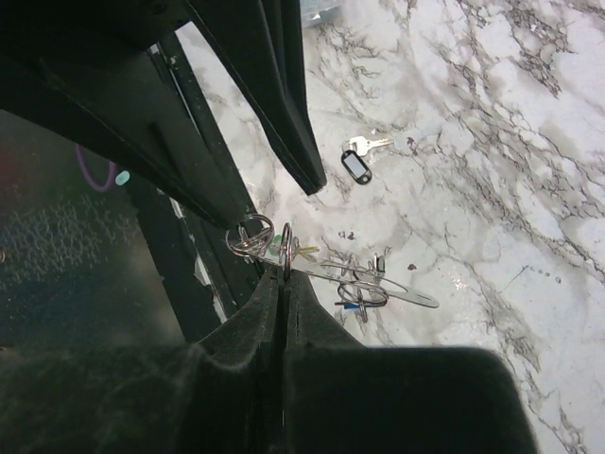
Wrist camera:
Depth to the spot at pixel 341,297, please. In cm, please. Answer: around 44.0 cm
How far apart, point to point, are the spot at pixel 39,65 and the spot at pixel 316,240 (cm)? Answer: around 38.0 cm
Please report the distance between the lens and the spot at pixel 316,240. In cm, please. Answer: around 45.8 cm
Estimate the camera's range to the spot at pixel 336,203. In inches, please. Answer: around 18.0 in
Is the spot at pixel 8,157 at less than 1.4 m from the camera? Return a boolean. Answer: true
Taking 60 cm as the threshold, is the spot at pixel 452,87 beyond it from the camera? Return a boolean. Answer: false
